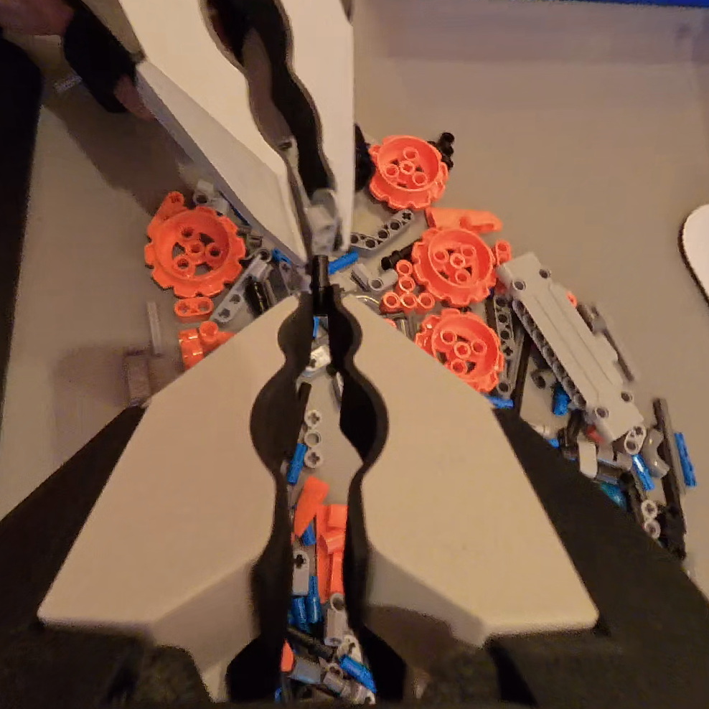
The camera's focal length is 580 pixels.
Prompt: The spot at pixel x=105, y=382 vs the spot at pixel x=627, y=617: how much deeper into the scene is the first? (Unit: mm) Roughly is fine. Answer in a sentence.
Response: Behind the spot at pixel x=627, y=617, at a greater camera distance, sits the spot at pixel x=105, y=382, by 153 millimeters.

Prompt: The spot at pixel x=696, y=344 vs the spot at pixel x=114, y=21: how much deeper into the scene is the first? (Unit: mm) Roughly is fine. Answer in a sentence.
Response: Behind the spot at pixel x=114, y=21, at a greater camera distance, sits the spot at pixel x=696, y=344, by 159 millimeters.

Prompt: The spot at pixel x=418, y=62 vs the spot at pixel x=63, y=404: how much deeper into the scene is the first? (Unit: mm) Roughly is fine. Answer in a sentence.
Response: Behind the spot at pixel x=63, y=404, at a greater camera distance, sits the spot at pixel x=418, y=62, by 105 millimeters.

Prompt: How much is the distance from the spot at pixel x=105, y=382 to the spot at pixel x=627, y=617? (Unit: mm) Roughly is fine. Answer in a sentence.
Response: The distance from the spot at pixel x=105, y=382 to the spot at pixel x=627, y=617 is 200 millimeters.

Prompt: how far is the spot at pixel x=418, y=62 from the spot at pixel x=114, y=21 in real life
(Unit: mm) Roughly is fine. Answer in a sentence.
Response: A straight line from the spot at pixel x=114, y=21 to the spot at pixel x=418, y=62 would be 217 millimeters long.

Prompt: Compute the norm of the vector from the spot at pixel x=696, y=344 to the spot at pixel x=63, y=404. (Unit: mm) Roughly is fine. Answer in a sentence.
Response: The distance of the spot at pixel x=696, y=344 from the spot at pixel x=63, y=404 is about 292 millimeters.

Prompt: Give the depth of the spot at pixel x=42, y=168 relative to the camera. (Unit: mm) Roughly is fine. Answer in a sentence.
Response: In camera coordinates, the spot at pixel x=42, y=168 has a depth of 243 millimeters.

